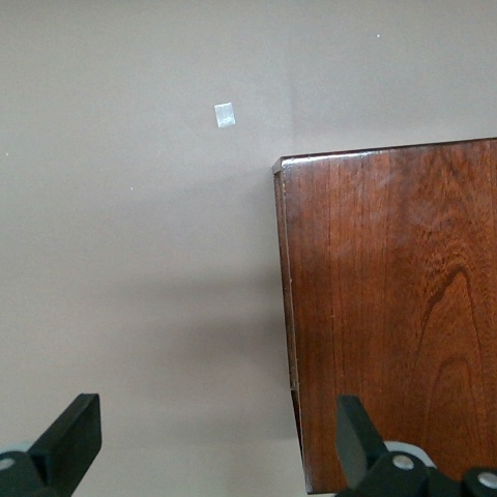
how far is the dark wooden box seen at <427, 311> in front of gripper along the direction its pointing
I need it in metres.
Estimated 0.212 m.

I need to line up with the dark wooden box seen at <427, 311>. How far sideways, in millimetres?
182 mm to the right, more or less.

